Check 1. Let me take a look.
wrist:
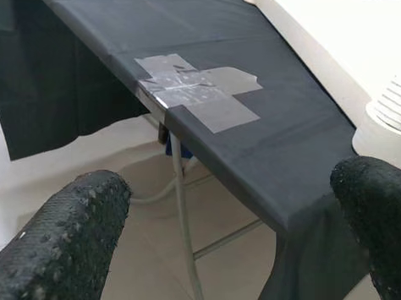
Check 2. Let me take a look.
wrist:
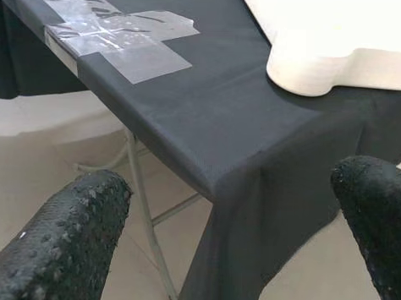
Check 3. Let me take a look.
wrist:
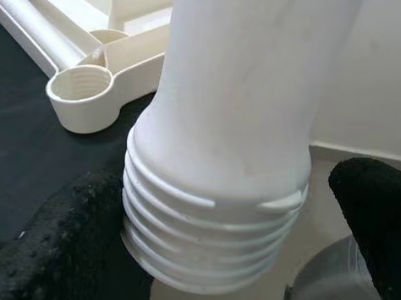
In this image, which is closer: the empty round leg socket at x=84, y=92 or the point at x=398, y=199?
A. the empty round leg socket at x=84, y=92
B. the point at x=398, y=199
B.
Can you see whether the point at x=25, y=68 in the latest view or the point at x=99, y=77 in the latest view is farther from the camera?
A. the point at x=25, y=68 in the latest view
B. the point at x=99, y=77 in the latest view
A.
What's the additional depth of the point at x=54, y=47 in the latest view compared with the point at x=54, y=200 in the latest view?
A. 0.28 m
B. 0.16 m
A.
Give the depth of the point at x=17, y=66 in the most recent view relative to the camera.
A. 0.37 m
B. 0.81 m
A.
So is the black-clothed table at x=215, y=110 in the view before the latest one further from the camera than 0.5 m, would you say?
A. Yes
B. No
B.
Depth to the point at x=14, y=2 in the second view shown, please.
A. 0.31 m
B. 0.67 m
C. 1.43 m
A.
